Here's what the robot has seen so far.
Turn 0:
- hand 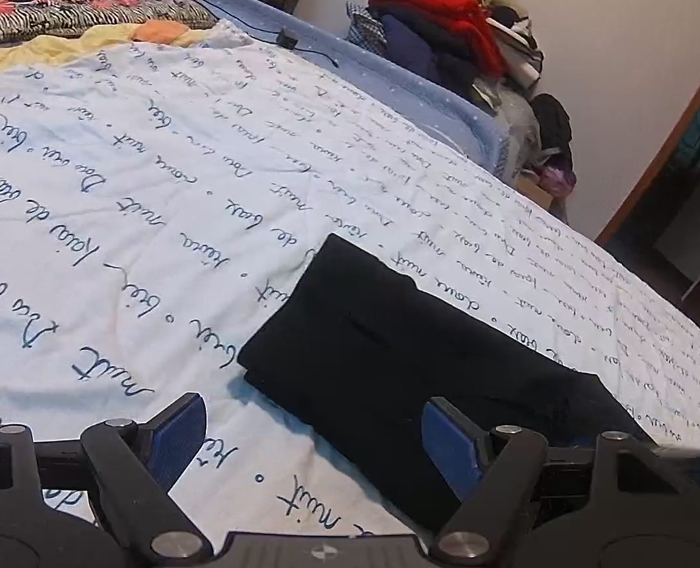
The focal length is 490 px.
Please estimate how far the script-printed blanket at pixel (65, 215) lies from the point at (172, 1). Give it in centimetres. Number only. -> 95.9
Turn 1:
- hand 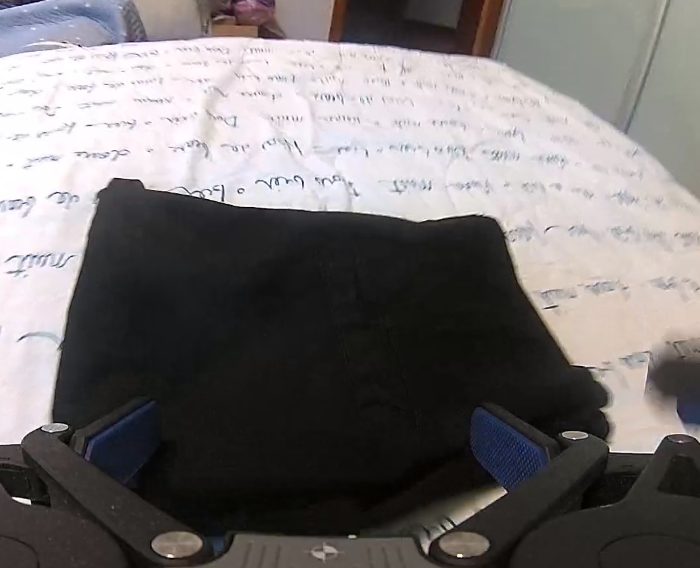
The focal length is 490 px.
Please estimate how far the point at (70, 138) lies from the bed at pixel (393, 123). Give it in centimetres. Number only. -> 31.1
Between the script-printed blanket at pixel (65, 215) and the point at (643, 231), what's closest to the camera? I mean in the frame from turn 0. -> script-printed blanket at pixel (65, 215)
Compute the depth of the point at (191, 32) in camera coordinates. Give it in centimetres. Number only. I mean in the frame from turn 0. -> 75.2
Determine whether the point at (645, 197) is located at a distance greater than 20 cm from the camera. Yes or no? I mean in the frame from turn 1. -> Yes
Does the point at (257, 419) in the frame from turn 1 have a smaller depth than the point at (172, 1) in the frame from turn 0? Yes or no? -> Yes
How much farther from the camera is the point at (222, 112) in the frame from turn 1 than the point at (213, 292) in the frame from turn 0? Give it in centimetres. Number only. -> 13.0
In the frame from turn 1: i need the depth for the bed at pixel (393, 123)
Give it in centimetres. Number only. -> 47.7
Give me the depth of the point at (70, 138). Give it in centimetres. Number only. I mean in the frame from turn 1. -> 36.4
